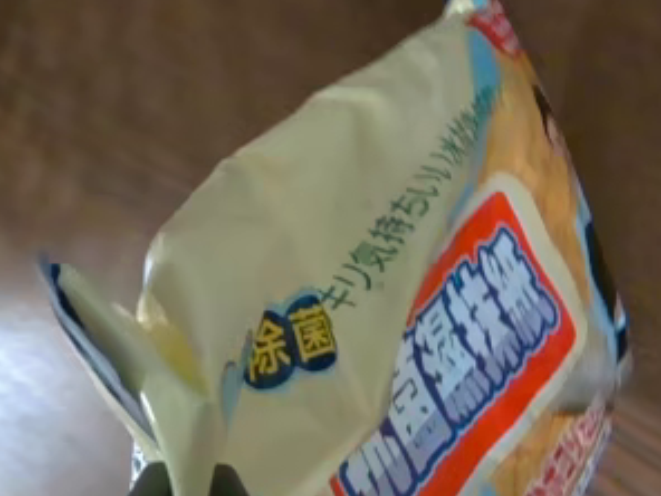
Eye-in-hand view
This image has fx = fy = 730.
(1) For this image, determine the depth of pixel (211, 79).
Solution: ~30.6 centimeters
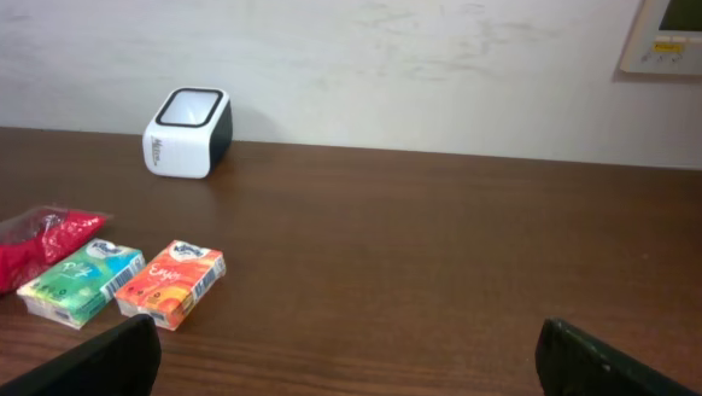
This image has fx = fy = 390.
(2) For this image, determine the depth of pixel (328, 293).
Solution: ~34.3 centimeters
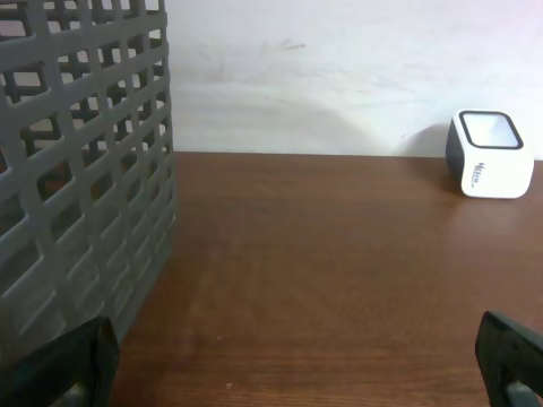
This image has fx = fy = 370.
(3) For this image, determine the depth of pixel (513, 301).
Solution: ~32.3 centimeters
